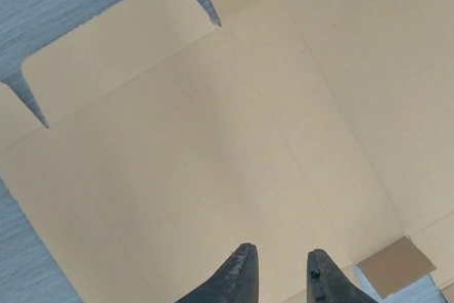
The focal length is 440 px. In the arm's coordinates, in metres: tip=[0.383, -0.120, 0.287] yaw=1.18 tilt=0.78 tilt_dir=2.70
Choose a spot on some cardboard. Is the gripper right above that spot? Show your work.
Cardboard: pixel (352, 124)
Where the gripper would land: (270, 191)
Gap right in the picture ≈ 0.076 m
Gap up in the picture ≈ 0.063 m
Picture right, in the arm's axes = (cos(yaw), sin(yaw)) = (cos(1.18), sin(1.18)) = (0.381, 0.925)
Picture up, in the arm's axes = (-sin(yaw), cos(yaw)) = (-0.925, 0.381)
Move = gap right × picture right + gap up × picture up = 0.076 × (0.381, 0.925) + 0.063 × (-0.925, 0.381) = (-0.029, 0.094) m
Target = tip + move = (0.383, -0.120) + (-0.029, 0.094) = (0.354, -0.026) m
Distance to move = √((-0.029)² + 0.094²) = 0.098 m
Lined up (within 0.02 m)? 0.098 ≥ 0.02, so no
